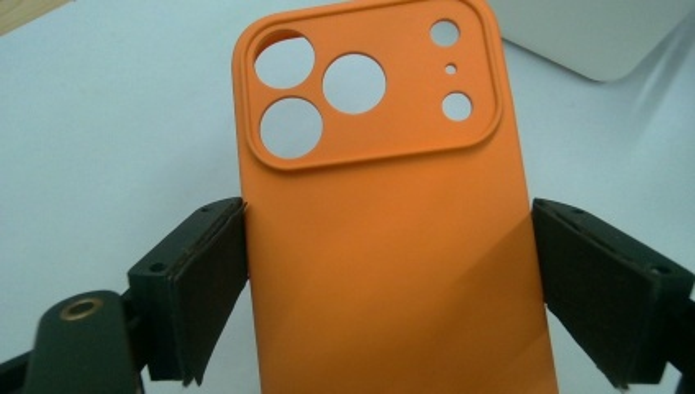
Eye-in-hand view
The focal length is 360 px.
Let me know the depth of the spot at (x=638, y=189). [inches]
8.1
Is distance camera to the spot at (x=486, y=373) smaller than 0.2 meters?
yes
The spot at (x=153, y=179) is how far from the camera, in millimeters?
213
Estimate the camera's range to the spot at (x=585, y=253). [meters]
0.068
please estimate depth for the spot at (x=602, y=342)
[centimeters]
6.4
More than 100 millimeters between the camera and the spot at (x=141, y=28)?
yes
